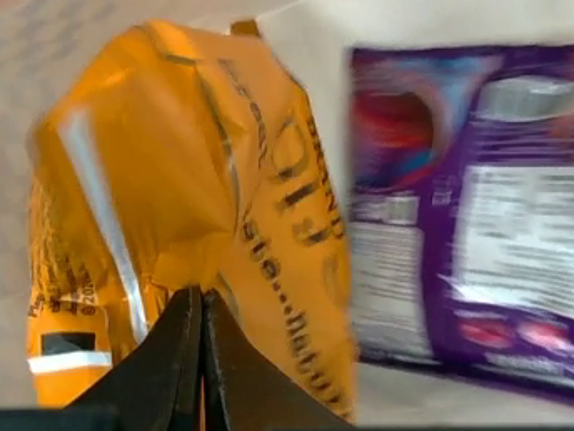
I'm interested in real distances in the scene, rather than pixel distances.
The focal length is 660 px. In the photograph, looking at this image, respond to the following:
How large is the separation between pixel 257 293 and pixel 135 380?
8.0cm

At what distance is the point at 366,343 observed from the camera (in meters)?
0.338

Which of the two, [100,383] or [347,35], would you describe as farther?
[347,35]

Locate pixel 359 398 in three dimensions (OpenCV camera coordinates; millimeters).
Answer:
(35, 91, 335)

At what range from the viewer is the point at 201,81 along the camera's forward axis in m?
0.150

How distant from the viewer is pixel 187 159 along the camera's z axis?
0.143 metres

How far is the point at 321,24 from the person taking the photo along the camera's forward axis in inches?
15.01

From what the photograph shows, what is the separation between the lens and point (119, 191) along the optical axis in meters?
0.137

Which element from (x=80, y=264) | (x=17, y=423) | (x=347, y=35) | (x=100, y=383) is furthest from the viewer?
(x=347, y=35)

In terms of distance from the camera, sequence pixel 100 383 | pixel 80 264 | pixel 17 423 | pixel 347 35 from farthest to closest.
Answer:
pixel 347 35, pixel 80 264, pixel 100 383, pixel 17 423

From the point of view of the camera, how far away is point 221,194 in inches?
5.82

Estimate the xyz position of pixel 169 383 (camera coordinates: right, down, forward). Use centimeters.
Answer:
(-1.6, 2.3, 8.9)

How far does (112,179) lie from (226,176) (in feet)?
0.087

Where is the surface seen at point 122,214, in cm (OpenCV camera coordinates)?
(-3.5, 0.0, 13.8)

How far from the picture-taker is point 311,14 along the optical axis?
0.383 m

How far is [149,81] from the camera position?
141mm

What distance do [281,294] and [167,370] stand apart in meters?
0.088

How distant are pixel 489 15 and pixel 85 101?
0.903 ft

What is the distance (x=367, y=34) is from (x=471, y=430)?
1.166 feet

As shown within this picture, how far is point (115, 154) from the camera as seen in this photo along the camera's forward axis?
0.137m

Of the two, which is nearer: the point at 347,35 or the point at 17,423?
the point at 17,423
